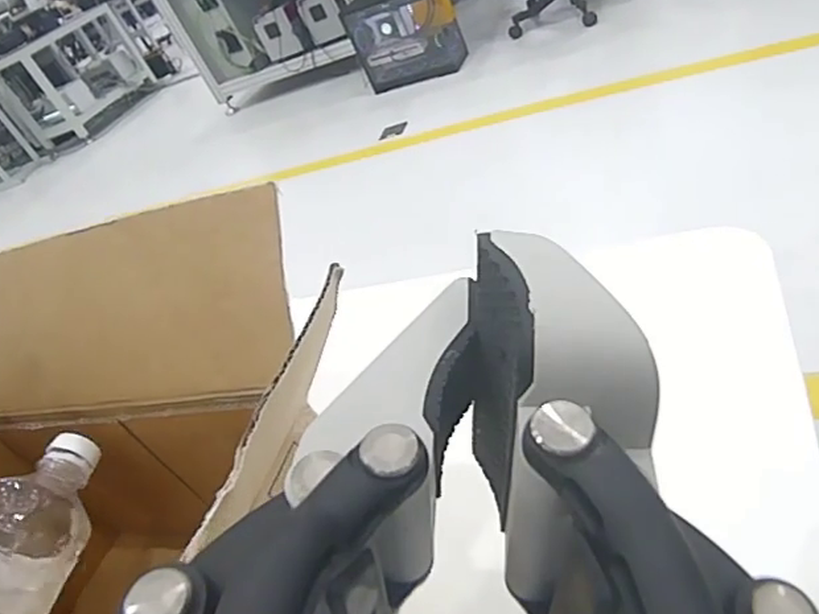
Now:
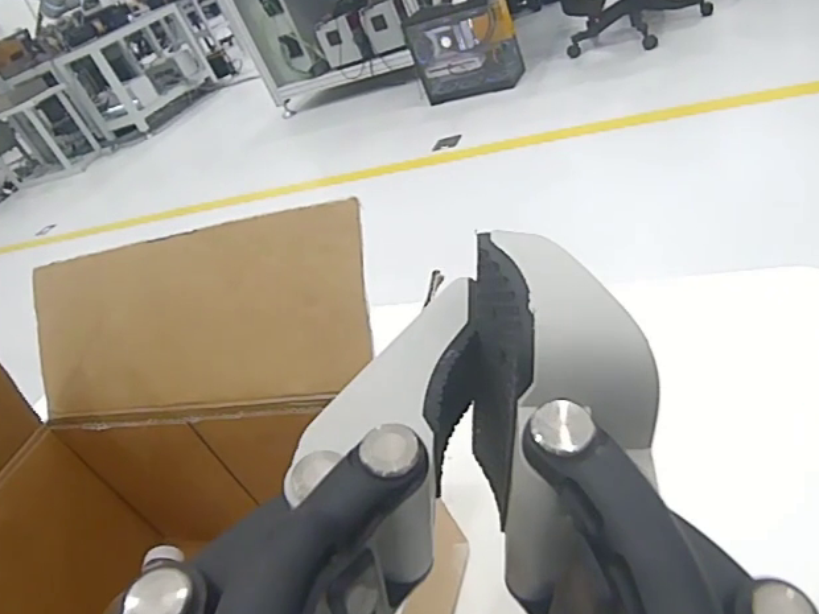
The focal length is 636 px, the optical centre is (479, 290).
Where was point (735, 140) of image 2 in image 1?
[678, 112]
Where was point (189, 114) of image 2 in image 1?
[130, 117]
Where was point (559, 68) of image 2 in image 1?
[501, 49]
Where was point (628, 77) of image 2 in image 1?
[570, 54]
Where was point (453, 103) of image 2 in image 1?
[398, 90]
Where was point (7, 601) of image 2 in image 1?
out of view
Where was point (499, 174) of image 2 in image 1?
[449, 160]
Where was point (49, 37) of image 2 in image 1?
out of view
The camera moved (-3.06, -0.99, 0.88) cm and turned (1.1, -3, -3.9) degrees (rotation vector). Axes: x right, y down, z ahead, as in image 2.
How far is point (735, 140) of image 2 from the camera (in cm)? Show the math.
Match in image 1: (678, 112)
Lens distortion: small
Corrected for the turn = (678, 112) rotated by (-1.1, 3, 3.9) degrees = (726, 137)
Parallax in x = 726 - 735 = -9 px, too small to triangulate
Estimated depth ~ 200.2 cm
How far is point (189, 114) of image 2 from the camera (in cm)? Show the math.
Match in image 1: (130, 117)
Lens distortion: small
Corrected for the turn = (130, 117) rotated by (-1.1, 3, 3.9) degrees = (185, 113)
Parallax in x = 185 - 189 = -4 px, too small to triangulate
Estimated depth ~ 488.6 cm
